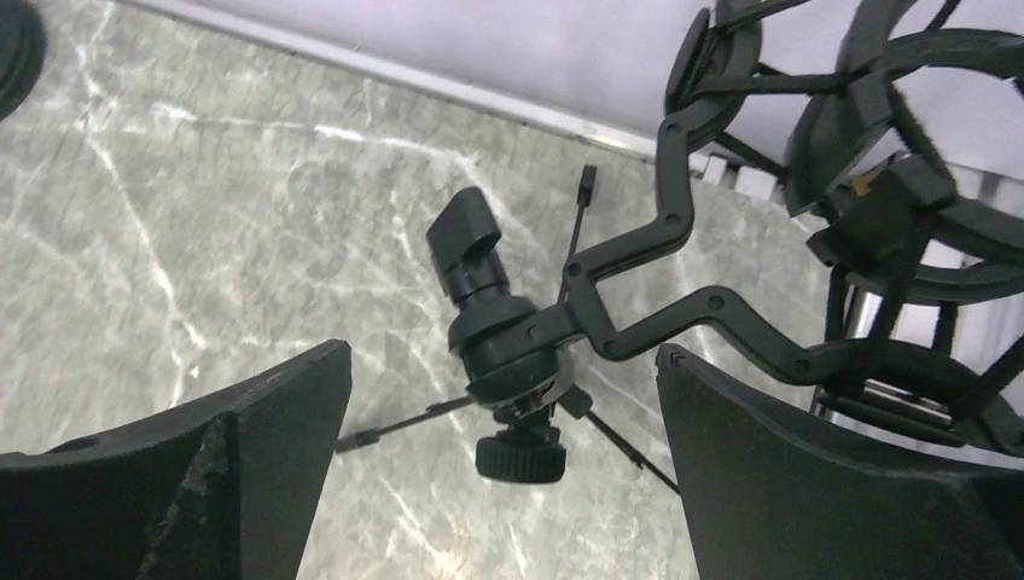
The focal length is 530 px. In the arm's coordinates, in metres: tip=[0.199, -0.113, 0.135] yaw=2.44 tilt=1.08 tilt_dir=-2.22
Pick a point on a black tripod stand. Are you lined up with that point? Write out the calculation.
Black tripod stand: at (574, 401)
Spot straight below the gripper: (516, 361)
Offset right in the image ≈ 0.019 m
Offset up in the image ≈ -0.014 m
Image right, in the arm's axes = (cos(yaw), sin(yaw)) = (cos(2.44), sin(2.44)) = (-0.764, 0.645)
Image up, in the arm's axes = (-sin(yaw), cos(yaw)) = (-0.645, -0.764)
Move = offset right · image right + offset up · image up = 0.019 · (-0.764, 0.645) + (-0.014) · (-0.645, -0.764) = (-0.005, 0.023) m
New position = tip + move = (0.199, -0.113) + (-0.005, 0.023) = (0.194, -0.090) m
Length of the move = √((-0.005)² + 0.023²) = 0.024 m
Lined up (within 0.02 m)? 0.024 ≥ 0.02, so no
